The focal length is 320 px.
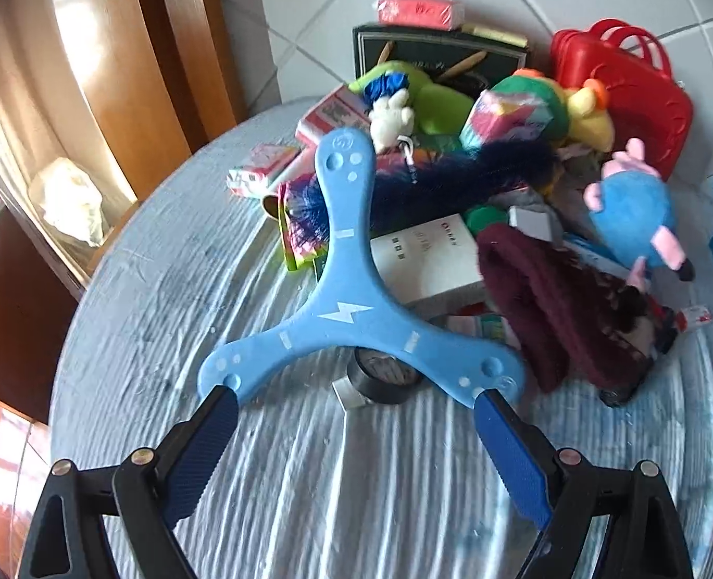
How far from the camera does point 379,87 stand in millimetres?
334

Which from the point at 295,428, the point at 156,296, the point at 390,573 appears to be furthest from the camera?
the point at 156,296

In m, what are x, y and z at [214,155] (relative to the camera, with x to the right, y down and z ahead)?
(-0.255, -0.245, 0.503)

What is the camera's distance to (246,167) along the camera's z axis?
0.354 meters

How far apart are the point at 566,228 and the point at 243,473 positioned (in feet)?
1.423

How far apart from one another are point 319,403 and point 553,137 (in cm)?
41.6

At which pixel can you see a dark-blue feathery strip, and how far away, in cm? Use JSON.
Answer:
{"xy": [459, 179], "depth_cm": 30.3}

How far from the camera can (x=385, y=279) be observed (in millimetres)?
261

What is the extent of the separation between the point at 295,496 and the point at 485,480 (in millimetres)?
148

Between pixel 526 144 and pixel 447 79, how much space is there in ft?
0.754

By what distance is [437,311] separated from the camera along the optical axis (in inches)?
10.63

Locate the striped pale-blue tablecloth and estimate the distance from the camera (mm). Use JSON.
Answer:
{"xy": [354, 497], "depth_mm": 204}

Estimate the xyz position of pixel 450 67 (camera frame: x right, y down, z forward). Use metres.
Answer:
(0.155, -0.367, 0.419)

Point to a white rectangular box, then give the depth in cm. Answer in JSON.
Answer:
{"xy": [427, 257], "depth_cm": 26.8}

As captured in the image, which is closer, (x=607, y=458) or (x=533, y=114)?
(x=607, y=458)

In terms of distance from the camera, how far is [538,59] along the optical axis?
36.8 cm

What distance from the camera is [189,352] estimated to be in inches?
11.23

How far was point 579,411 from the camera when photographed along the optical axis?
22.2 centimetres

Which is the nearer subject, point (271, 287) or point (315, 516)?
point (315, 516)

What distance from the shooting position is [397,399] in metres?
0.240
